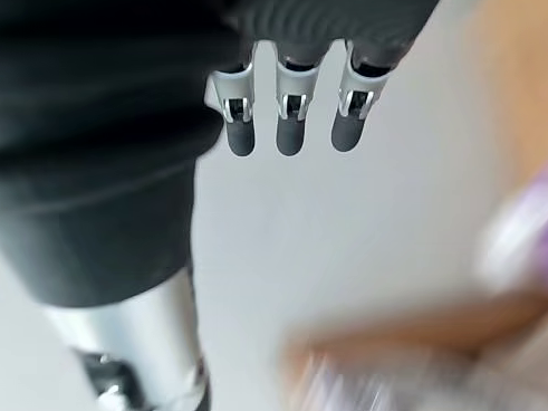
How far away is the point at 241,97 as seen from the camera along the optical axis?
0.448ft

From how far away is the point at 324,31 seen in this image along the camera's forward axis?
0.233 ft

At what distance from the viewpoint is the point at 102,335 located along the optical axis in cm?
6.3

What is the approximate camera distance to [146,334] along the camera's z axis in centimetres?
6.5

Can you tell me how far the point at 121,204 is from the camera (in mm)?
55

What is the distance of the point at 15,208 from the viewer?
0.162 ft

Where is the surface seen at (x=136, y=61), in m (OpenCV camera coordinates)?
(-0.019, -0.020, 0.048)

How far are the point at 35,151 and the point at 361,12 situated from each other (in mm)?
62

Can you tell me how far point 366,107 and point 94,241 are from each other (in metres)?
0.136

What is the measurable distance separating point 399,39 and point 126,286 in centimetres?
7.8

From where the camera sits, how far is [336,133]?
181mm

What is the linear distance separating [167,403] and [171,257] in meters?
0.036

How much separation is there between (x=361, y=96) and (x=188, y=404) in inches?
5.26

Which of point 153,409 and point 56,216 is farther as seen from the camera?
point 153,409

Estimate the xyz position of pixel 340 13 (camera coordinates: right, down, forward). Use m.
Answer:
(0.013, -0.036, 0.067)

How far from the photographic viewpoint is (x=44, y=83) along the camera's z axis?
0.141 ft

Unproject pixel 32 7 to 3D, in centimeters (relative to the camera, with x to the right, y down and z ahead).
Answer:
(-2.8, -2.3, 3.9)

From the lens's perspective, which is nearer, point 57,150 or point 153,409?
point 57,150

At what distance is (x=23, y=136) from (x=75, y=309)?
32 millimetres

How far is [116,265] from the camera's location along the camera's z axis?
59 mm
